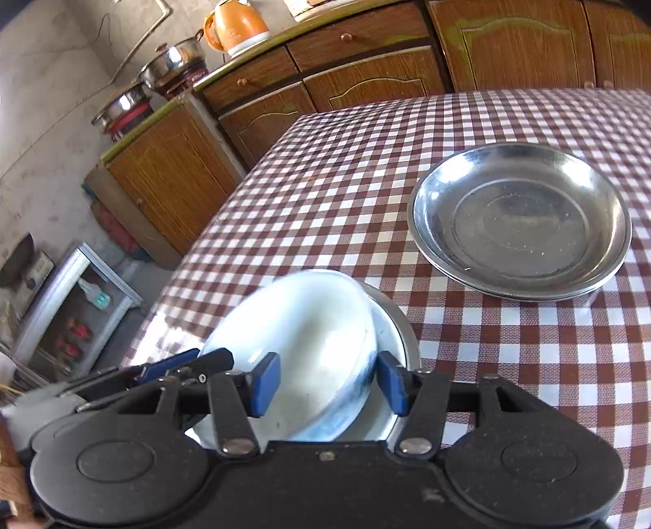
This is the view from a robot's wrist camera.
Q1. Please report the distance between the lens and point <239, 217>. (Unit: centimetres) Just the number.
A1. 45.6

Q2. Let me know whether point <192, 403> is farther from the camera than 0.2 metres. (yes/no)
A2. No

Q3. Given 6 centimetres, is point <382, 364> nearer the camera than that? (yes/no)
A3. No

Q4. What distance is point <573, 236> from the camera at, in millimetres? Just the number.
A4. 199

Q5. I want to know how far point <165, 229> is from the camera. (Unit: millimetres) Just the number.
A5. 1095

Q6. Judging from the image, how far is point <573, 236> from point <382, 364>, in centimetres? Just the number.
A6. 22.8

